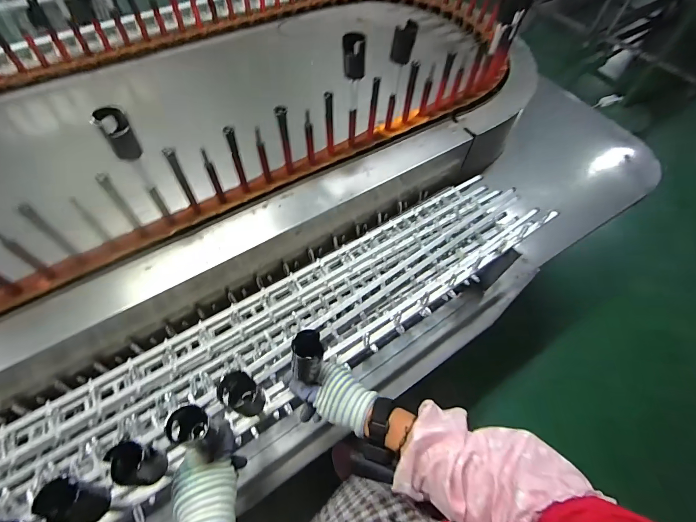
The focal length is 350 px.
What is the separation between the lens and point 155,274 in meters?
0.636

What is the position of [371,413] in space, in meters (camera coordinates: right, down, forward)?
(0.031, 0.197, 0.452)

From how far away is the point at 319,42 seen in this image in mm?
1176

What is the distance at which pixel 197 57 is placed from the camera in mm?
1068

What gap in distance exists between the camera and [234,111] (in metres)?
1.210

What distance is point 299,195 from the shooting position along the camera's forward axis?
736mm

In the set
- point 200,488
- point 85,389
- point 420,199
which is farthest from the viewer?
point 420,199

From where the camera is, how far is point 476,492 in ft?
1.231

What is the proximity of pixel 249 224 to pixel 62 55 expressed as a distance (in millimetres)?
739

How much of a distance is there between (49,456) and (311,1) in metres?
1.369

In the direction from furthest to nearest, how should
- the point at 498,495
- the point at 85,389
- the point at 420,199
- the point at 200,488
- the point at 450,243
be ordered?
the point at 420,199 → the point at 450,243 → the point at 85,389 → the point at 200,488 → the point at 498,495

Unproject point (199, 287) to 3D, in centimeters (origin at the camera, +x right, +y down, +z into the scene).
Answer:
(-30.9, 5.6, 72.9)

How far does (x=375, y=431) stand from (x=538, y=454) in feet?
0.605

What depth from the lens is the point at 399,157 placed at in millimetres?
815

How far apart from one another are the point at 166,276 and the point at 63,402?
11.03 inches

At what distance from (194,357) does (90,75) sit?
0.844 metres

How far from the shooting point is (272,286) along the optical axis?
2.496 ft

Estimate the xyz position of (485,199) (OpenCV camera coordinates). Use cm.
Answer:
(34.5, -15.3, 87.9)

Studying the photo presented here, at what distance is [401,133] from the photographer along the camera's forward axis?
2.695ft

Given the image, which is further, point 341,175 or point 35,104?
point 35,104

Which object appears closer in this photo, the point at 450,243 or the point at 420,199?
the point at 450,243

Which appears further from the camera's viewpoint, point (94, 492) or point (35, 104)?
point (35, 104)

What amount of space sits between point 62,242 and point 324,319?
46.2 cm
